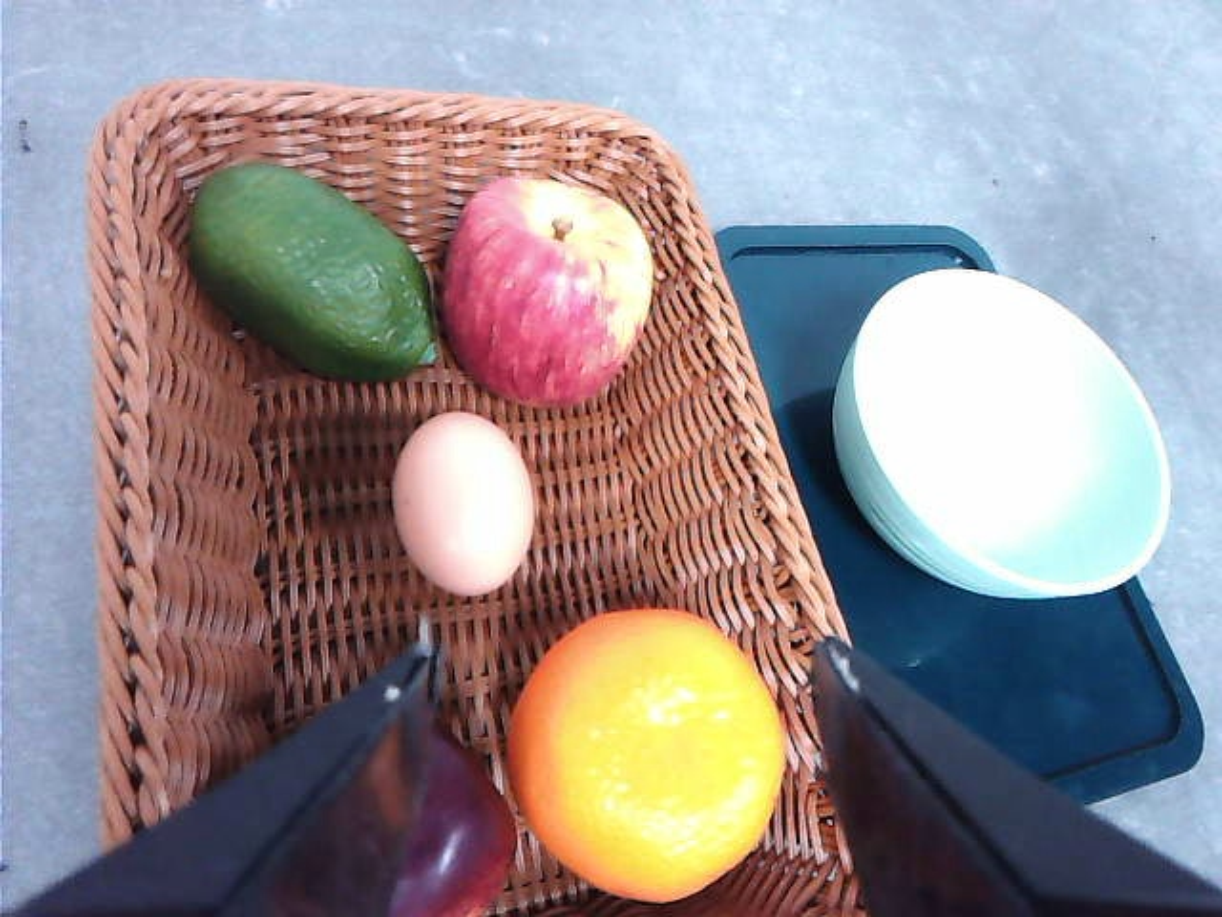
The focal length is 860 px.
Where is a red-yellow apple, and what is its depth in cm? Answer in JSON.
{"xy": [548, 262], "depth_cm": 26.9}
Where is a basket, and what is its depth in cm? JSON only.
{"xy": [260, 587], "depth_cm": 26.9}
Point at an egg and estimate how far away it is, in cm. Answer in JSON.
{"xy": [464, 497], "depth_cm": 26.2}
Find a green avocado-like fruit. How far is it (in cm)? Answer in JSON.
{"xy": [298, 262], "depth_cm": 26.5}
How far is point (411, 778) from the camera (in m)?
0.111
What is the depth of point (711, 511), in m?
0.298
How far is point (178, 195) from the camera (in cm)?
28.2
